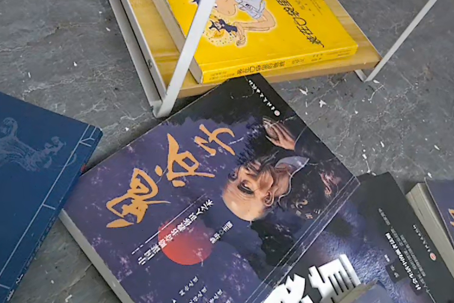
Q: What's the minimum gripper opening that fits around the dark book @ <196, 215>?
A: 145 mm.
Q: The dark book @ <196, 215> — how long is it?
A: 208 mm.
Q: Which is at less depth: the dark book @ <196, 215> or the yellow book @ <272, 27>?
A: The dark book.
